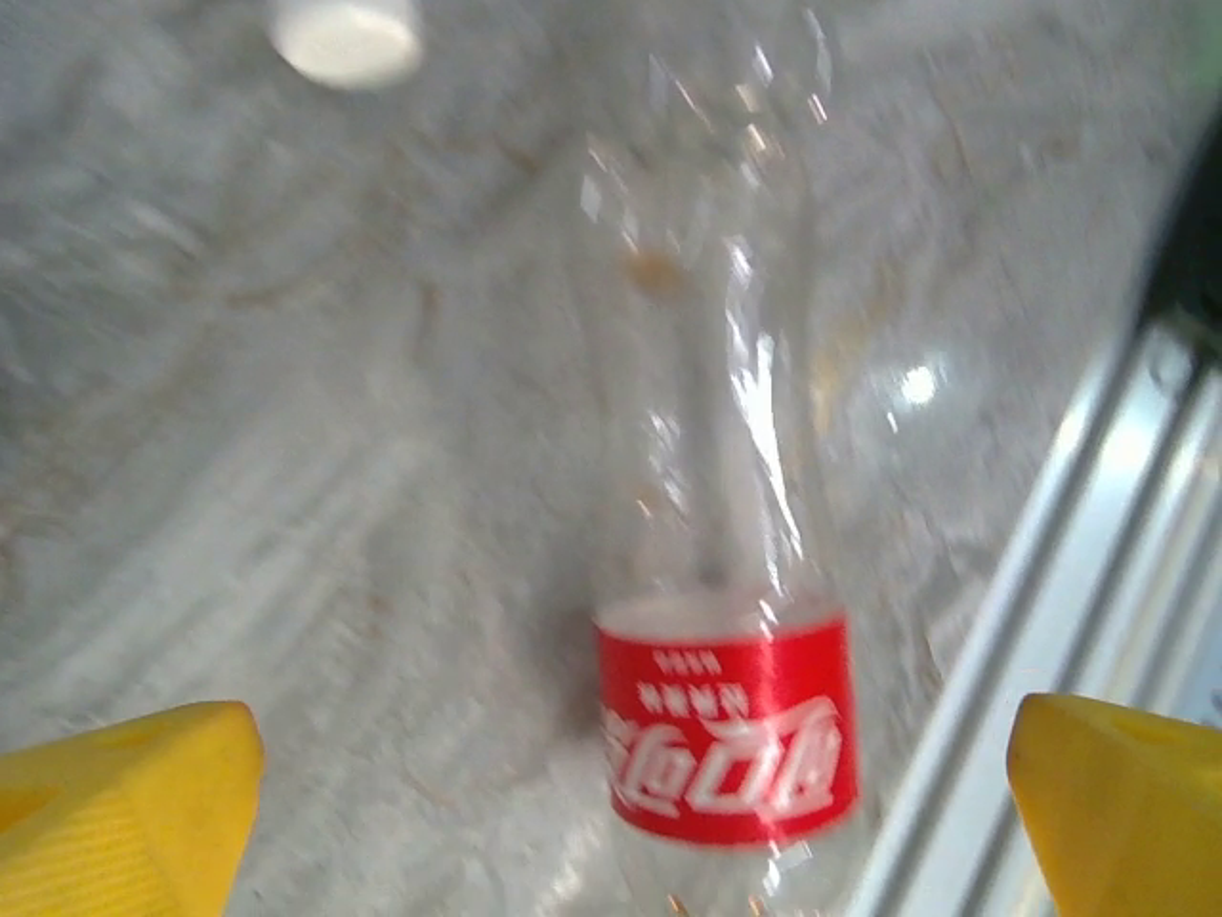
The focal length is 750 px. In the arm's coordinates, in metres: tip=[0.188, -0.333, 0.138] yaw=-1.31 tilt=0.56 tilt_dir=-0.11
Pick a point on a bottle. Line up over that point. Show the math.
Bottle: pixel (722, 625)
Where the gripper would land: (535, 617)
Offset right in the picture ≈ 0.035 m
Offset up in the picture ≈ 0.004 m
Picture right, in the arm's axes = (cos(yaw), sin(yaw)) = (cos(-1.31), sin(-1.31)) = (0.258, -0.966)
Picture up, in the arm's axes = (-sin(yaw), cos(yaw)) = (0.966, 0.258)
Move = offset right * picture right + offset up * picture up = 0.035 * (0.258, -0.966) + 0.004 * (0.966, 0.258) = (0.013, -0.033) m
Goal = tip + move = (0.188, -0.333) + (0.013, -0.033) = (0.201, -0.366) m
Distance to move = sqrt(0.013^2 + (-0.033)^2) = 0.035 m
Already lined up (within 0.02 m)? 0.035 >= 0.02, so no
